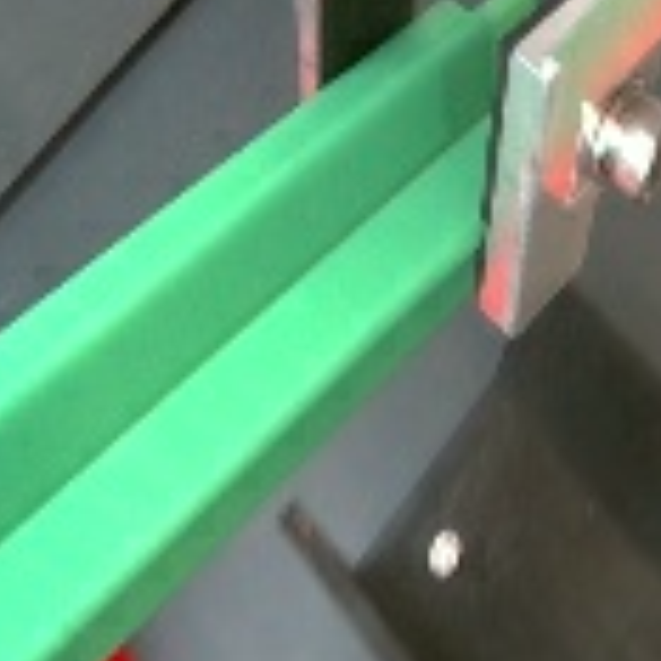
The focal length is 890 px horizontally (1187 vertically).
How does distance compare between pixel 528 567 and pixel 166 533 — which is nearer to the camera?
pixel 166 533

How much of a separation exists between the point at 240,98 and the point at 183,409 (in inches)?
11.15

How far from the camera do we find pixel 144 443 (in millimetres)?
119

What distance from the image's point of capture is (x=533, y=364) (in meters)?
0.298

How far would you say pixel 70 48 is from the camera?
1.308ft

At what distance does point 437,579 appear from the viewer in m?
0.297

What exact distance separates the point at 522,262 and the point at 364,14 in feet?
0.146

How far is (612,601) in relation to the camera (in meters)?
0.279

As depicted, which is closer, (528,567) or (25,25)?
(528,567)

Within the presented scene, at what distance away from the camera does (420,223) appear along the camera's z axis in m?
0.138

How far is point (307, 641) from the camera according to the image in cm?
31.0

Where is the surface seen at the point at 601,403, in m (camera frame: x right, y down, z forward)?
(0.088, 0.018, 0.282)

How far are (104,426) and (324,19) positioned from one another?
0.202ft

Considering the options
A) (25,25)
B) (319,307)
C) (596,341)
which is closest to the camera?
(319,307)

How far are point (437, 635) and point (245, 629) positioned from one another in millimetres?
71

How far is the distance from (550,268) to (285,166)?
0.042m

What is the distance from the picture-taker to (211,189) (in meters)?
0.126

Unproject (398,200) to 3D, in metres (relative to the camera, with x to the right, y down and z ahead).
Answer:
(0.011, -0.015, 0.141)

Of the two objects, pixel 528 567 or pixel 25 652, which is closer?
pixel 25 652

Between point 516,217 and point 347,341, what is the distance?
0.089 ft

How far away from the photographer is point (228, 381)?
123 mm

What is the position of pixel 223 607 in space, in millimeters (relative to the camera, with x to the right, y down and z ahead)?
(-39, 76, 323)

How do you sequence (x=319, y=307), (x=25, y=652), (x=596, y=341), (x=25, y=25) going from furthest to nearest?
(x=25, y=25)
(x=596, y=341)
(x=319, y=307)
(x=25, y=652)
